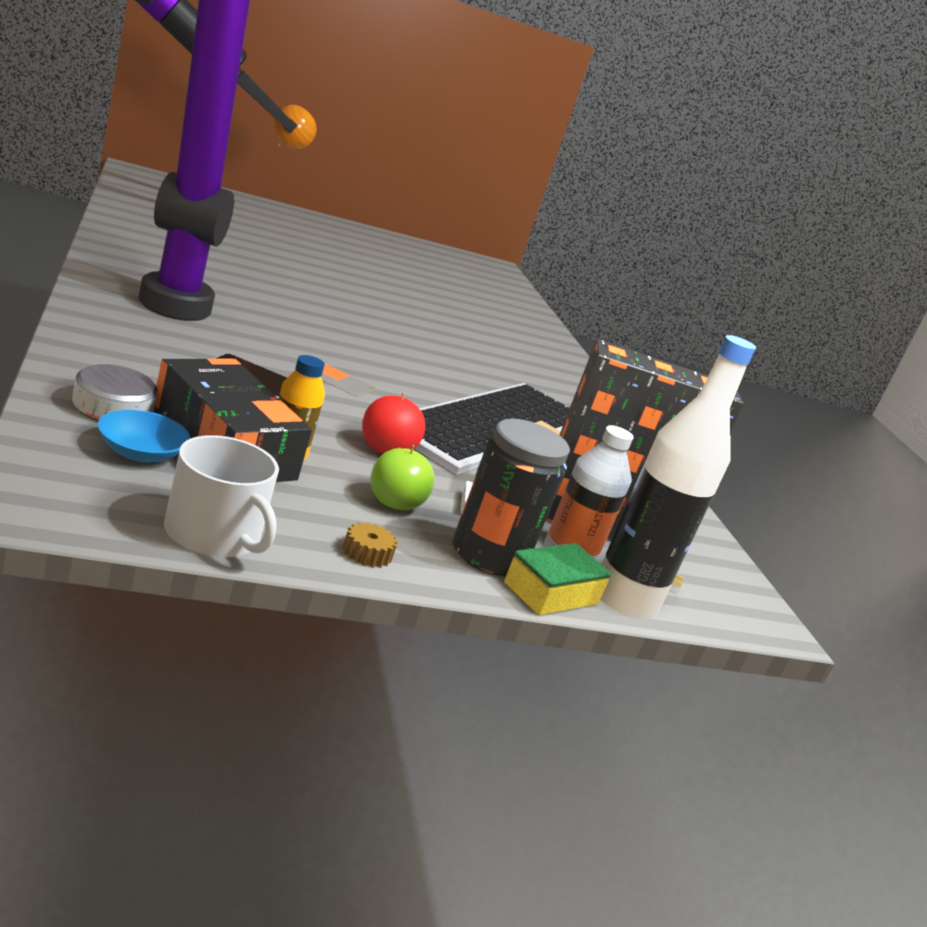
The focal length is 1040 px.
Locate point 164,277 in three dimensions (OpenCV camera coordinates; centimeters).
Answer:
(-40.7, -25.3, 141.1)

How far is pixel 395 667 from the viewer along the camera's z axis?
6.753 ft

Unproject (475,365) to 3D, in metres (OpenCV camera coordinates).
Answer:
(0.018, -0.154, 1.630)

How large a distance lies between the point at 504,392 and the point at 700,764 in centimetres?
100.5

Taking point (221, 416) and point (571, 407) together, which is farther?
point (571, 407)

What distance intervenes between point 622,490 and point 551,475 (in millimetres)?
123

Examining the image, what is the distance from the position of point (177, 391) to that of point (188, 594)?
279 millimetres

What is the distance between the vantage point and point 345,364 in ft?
4.793

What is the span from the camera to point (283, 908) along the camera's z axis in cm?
147.8

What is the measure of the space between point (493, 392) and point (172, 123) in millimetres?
1009

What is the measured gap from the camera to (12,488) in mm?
937

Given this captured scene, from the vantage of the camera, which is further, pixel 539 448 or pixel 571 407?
pixel 571 407

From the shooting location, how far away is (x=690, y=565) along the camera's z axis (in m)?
1.230

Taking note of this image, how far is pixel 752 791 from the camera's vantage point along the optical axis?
81.23 inches

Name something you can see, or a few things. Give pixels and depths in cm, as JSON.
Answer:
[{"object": "bottle", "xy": [674, 491], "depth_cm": 101.9}, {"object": "box", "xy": [232, 409], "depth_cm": 107.2}]

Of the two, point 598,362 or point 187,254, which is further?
point 187,254

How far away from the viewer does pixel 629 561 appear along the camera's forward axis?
105.9 cm

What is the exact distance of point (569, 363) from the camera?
179.3 centimetres
